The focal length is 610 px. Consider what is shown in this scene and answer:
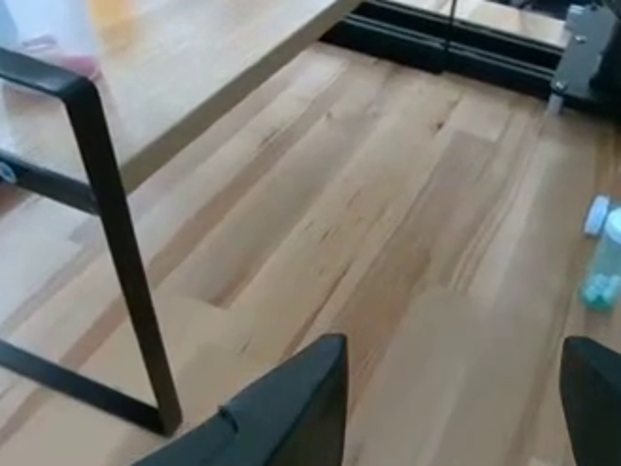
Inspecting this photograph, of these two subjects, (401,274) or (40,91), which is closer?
(40,91)

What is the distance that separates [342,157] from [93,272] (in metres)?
0.188

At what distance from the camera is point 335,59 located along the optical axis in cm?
57.5

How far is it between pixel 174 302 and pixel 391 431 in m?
0.142

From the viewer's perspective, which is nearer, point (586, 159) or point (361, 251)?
point (361, 251)

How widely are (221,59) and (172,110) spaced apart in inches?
1.61

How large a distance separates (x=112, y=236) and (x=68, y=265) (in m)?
0.185

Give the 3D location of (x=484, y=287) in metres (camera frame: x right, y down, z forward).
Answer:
(0.106, 0.033, 0.362)

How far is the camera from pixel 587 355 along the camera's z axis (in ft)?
0.291

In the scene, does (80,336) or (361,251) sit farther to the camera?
(361,251)

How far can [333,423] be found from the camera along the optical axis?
8.9cm

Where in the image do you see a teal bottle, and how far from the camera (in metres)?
(618, 259), 0.322 metres

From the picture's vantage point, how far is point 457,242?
0.393 meters

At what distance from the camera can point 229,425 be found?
7.2 cm

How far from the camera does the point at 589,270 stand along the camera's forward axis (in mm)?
355

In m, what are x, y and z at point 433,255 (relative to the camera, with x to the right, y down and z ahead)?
(0.079, 0.014, 0.384)

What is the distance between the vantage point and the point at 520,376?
0.314 meters

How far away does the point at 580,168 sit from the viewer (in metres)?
0.455
